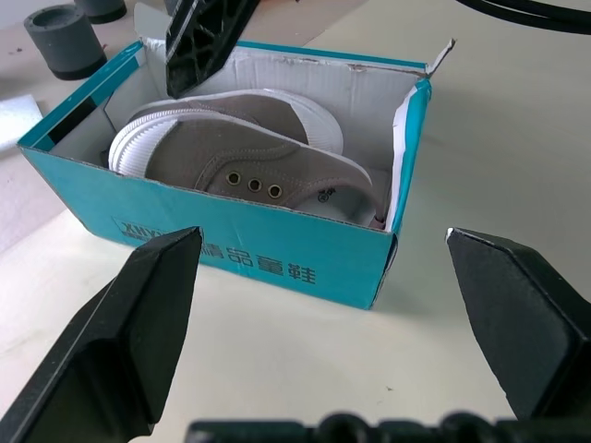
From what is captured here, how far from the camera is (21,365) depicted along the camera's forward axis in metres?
0.212

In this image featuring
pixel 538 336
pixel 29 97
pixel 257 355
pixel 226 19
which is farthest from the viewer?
pixel 29 97

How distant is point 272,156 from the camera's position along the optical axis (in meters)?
0.209

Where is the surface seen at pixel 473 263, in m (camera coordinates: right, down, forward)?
(0.044, 0.010, 0.089)

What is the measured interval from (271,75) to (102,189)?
134 mm

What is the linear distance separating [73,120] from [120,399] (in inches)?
8.60

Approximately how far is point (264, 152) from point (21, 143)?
0.138 meters

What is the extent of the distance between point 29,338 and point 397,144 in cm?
25.1

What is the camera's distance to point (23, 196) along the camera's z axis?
294 millimetres

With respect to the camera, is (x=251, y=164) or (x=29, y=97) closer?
(x=251, y=164)

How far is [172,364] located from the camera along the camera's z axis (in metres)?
0.077

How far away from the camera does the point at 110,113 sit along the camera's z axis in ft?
0.823

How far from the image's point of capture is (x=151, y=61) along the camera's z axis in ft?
0.887

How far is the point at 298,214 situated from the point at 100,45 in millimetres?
375

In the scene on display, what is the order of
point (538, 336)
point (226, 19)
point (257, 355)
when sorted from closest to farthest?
1. point (538, 336)
2. point (226, 19)
3. point (257, 355)

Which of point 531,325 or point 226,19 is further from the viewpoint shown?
point 226,19

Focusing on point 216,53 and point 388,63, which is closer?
point 216,53

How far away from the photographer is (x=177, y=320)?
0.081 meters

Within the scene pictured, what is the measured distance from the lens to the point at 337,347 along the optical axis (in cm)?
20.6

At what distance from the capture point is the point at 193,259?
0.095m

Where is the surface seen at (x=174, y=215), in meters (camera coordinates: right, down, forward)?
(-0.064, -0.004, 0.196)

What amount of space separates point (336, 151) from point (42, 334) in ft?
0.722

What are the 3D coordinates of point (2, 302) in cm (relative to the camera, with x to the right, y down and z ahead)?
(-19.3, 5.3, 23.7)
